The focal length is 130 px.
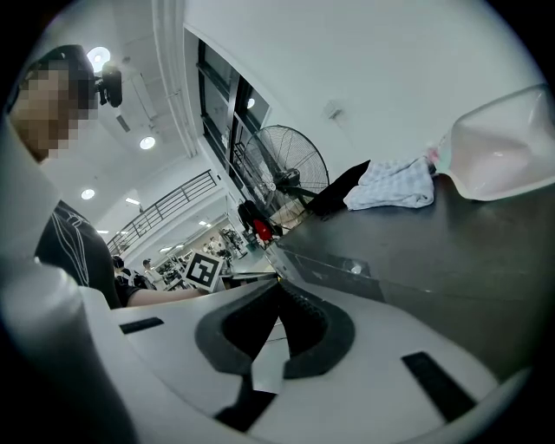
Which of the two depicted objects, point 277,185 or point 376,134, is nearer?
point 376,134

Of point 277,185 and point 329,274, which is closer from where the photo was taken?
point 329,274

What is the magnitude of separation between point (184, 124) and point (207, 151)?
1.25 meters

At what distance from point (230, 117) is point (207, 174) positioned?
3.41 m

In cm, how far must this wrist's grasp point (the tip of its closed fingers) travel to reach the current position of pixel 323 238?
15.6

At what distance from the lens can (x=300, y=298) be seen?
0.250 ft

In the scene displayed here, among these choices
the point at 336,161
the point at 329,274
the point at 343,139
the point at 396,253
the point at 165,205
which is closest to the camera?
the point at 396,253

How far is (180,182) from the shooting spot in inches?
171.73

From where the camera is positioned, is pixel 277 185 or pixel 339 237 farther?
pixel 277 185

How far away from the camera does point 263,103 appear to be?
1.47 meters

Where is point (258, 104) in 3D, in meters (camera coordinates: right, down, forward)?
(-0.292, -1.644, 1.532)

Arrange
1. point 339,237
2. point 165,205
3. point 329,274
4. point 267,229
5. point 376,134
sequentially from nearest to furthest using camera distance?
1. point 329,274
2. point 339,237
3. point 376,134
4. point 267,229
5. point 165,205

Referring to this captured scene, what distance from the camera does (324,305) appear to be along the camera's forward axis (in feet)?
0.21

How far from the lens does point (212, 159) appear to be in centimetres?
401.3

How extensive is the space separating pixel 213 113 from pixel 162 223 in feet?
14.08

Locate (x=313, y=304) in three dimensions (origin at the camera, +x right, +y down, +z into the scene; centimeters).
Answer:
(2.0, 5.0, 6.7)

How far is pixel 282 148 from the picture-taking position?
32.08 inches

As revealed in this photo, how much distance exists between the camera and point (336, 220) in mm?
278

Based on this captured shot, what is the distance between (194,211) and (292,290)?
5.54 metres

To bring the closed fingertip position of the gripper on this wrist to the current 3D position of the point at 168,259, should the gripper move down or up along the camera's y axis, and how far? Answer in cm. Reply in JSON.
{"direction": "down", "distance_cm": 159.1}

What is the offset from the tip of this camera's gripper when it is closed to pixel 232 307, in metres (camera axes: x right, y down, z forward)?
(-0.019, -0.004, -0.044)

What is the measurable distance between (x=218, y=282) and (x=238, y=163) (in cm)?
351.3

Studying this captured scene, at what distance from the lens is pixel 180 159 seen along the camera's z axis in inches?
170.41

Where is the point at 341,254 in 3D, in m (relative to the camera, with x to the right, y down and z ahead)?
(0.081, 0.047, 0.158)

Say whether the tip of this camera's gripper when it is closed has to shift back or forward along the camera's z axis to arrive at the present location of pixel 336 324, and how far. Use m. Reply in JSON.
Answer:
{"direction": "back", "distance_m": 0.057}

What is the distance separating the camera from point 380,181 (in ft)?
0.76

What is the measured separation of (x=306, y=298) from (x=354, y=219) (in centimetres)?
20.3
